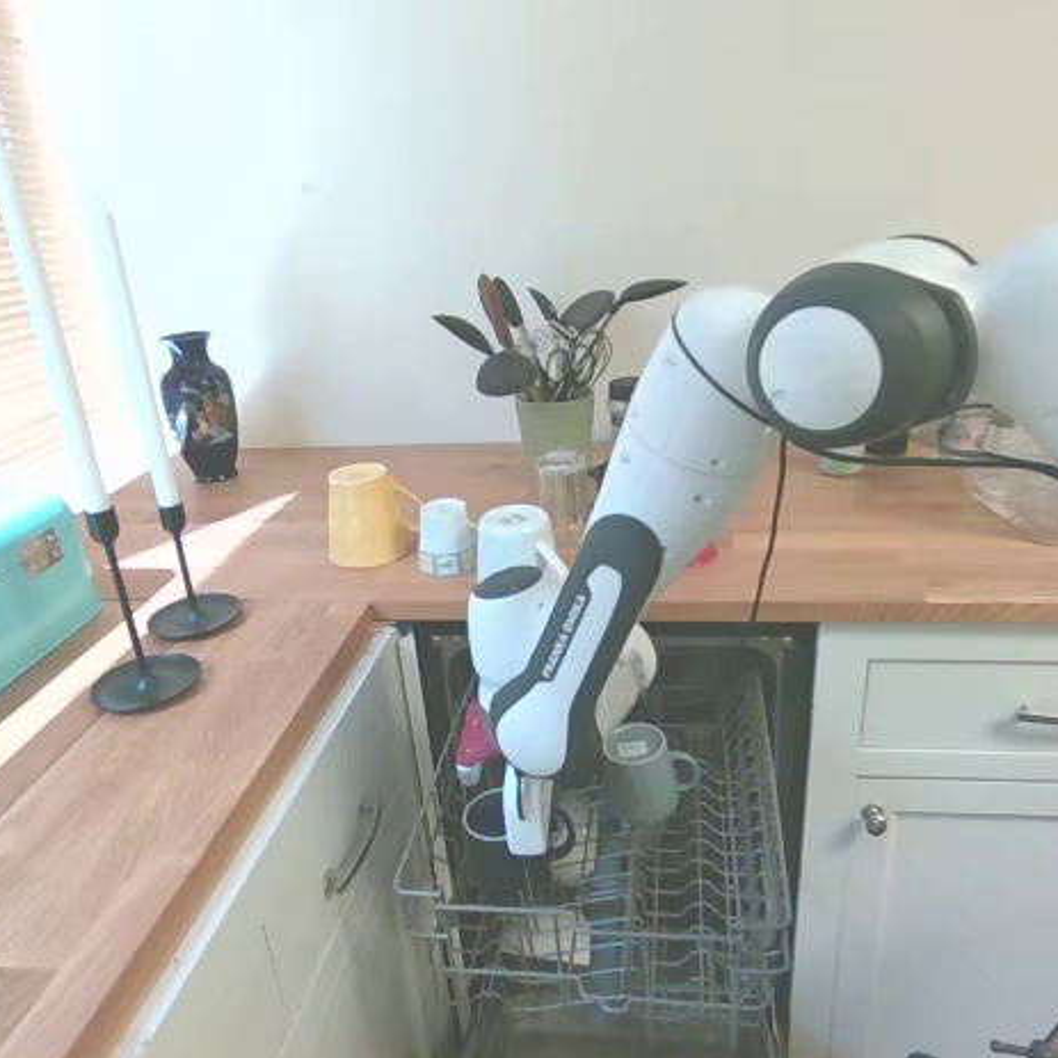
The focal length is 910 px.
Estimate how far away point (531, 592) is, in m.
0.82
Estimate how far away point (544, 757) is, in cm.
73.8
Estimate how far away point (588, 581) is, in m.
0.68
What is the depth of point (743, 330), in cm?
60.1
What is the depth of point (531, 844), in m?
0.86
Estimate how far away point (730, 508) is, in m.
0.68
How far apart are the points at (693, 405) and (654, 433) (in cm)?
3.9
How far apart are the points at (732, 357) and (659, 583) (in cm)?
17.2
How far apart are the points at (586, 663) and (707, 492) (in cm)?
16.2
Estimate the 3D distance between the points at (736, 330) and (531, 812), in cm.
48.0
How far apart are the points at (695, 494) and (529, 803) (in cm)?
35.5
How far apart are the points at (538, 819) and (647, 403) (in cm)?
41.3
